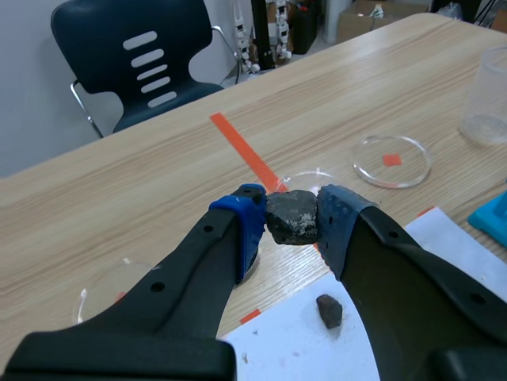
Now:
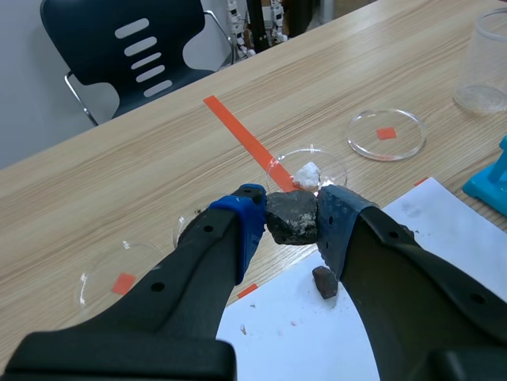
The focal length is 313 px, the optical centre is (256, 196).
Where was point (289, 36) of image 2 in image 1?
[293, 53]
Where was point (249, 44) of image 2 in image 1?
[253, 58]
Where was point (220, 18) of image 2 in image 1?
[227, 33]
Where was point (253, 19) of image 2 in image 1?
[258, 34]
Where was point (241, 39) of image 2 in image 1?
[246, 53]
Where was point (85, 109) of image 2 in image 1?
[89, 118]
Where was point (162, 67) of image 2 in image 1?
[168, 78]
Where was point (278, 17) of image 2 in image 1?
[283, 34]
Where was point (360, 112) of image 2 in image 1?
[366, 137]
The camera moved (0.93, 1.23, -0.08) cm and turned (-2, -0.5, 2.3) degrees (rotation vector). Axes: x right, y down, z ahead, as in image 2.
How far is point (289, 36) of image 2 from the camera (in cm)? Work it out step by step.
In image 1: (293, 53)
Lens distortion: small
With the camera's turn undone = (293, 53) rotated by (2, 0.5, -2.3) degrees = (290, 38)
Shift in y = 38 - 36 = 2 px, too small to triangulate
Estimated depth: about 204.9 cm
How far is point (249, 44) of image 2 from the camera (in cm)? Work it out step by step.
In image 1: (253, 58)
Lens distortion: small
With the camera's turn undone = (253, 58) rotated by (2, 0.5, -2.3) degrees = (250, 45)
Shift in x = 250 - 249 = 1 px, too small to triangulate
Estimated depth: about 188.4 cm
